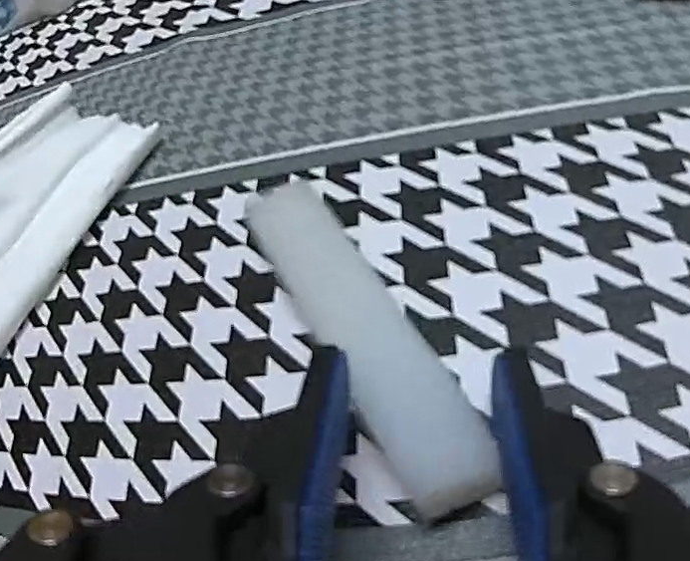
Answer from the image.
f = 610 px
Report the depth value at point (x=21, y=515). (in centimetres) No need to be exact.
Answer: 15 centimetres
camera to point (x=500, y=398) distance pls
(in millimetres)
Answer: 113 millimetres
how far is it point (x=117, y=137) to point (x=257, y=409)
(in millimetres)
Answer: 140 millimetres
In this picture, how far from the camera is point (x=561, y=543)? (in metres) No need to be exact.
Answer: 0.07 metres
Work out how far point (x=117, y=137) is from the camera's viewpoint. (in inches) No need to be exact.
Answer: 9 inches
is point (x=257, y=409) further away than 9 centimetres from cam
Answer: Yes
